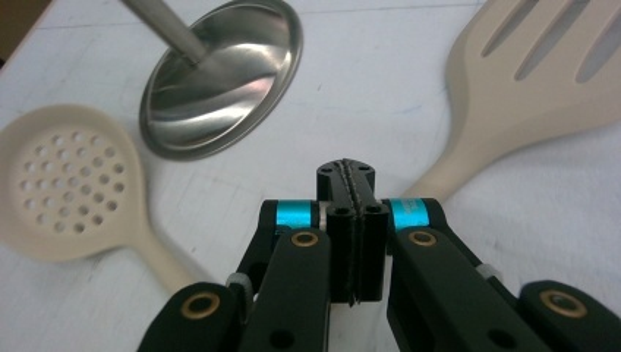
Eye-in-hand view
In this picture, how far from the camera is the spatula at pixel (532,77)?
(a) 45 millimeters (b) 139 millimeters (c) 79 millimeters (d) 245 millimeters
b

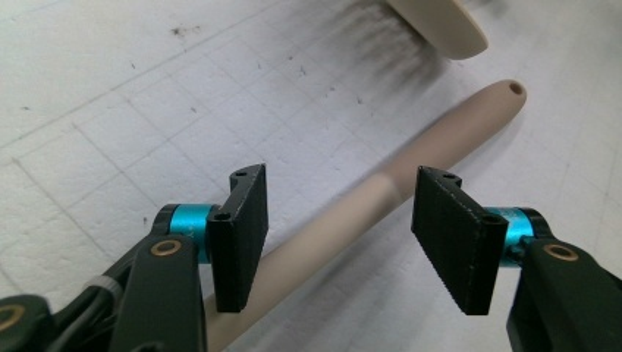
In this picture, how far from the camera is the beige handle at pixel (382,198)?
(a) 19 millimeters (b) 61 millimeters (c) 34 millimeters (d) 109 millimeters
d

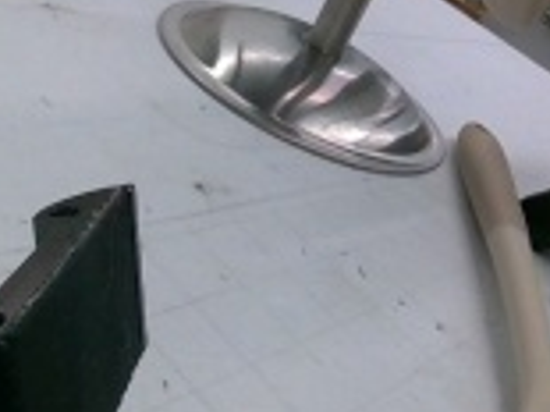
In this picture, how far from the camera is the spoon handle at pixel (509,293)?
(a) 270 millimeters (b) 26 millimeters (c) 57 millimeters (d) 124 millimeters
a

